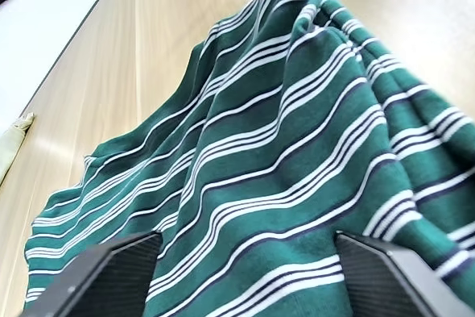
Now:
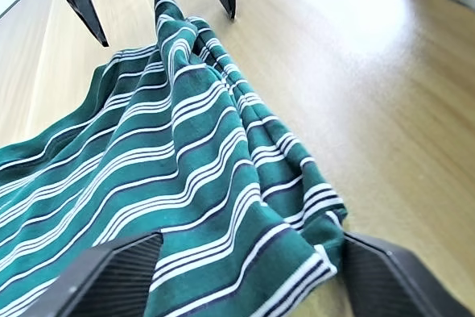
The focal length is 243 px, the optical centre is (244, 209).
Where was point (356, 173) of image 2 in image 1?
out of view
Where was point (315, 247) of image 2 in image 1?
out of view
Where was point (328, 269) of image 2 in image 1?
out of view
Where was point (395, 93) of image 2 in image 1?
out of view
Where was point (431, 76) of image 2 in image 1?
out of view
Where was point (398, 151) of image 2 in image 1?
out of view
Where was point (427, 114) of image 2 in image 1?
out of view
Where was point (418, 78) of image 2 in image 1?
out of view
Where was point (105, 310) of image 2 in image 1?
on the gripper
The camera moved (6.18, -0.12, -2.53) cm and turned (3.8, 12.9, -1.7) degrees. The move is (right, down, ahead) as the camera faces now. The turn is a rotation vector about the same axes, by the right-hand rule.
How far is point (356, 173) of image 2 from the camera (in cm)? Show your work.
Match in image 1: out of view, so can't triangulate
Depth ≈ 9.9 cm
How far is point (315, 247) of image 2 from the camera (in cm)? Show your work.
Match in image 1: out of view, so can't triangulate
Depth ≈ 8.0 cm
